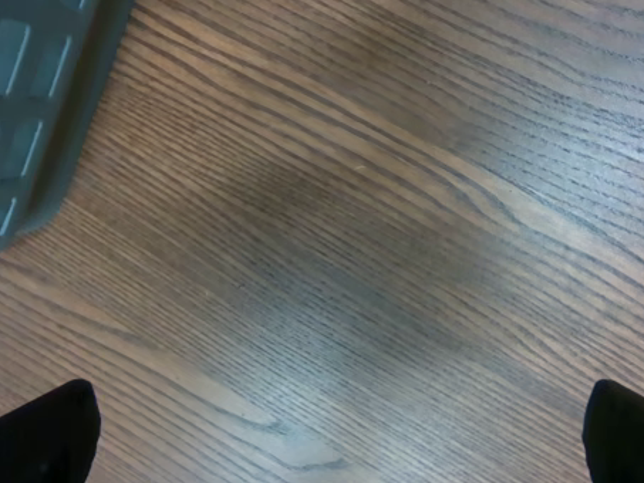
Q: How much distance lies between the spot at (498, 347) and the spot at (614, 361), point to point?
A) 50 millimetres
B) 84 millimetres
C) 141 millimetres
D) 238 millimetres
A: A)
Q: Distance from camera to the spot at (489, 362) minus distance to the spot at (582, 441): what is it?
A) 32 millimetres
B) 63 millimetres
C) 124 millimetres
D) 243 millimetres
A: C)
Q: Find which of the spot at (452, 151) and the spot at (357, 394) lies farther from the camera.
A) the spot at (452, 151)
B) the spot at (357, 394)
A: B)
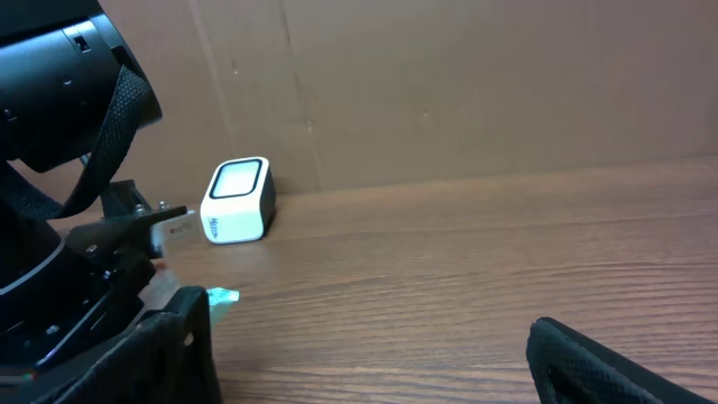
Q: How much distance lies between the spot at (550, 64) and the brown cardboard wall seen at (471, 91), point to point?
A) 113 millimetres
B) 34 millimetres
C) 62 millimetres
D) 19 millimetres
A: A)
